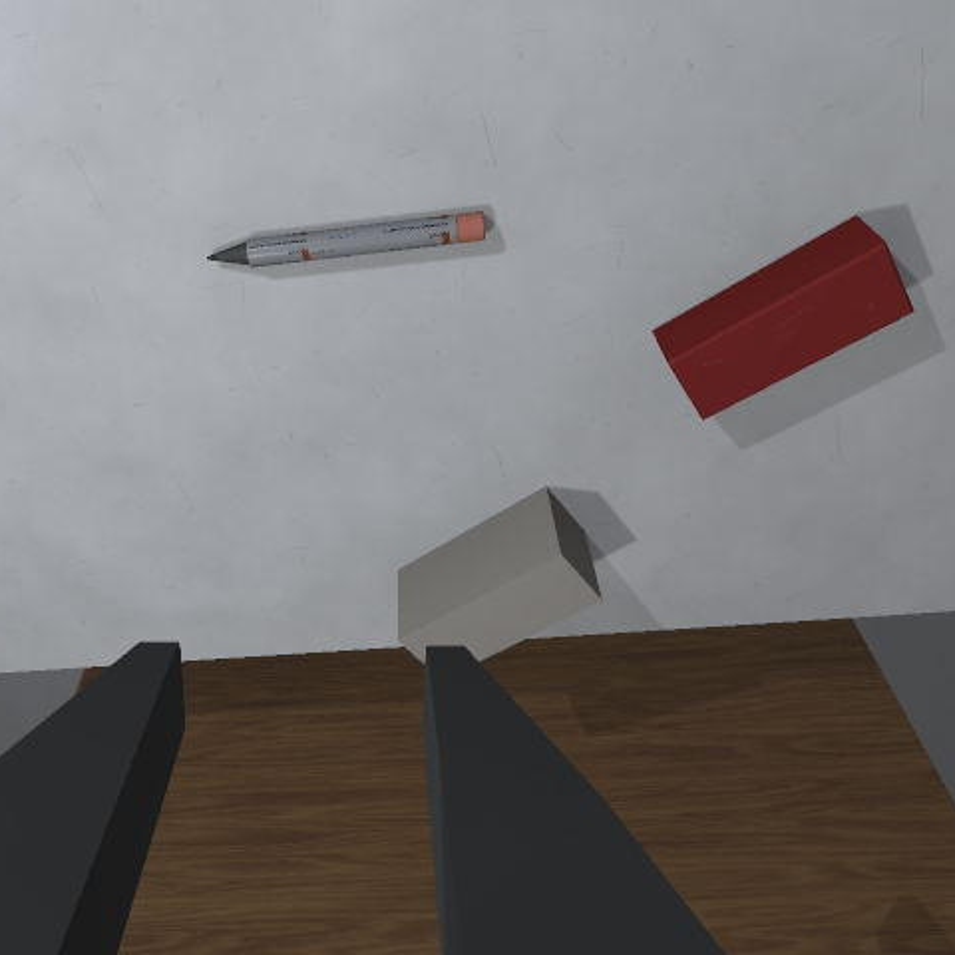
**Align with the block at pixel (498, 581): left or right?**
It's right for the block at pixel (498, 581).

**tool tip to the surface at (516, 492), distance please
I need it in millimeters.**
My estimate: 363 millimeters.

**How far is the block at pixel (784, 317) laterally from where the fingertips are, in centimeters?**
Approximately 19.6 centimeters to the right.

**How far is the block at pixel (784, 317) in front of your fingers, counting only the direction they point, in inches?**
It's 10.5 inches.

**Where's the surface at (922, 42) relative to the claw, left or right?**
Right!

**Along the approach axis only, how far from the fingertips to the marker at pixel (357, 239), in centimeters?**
I'd say 28.5 centimeters.

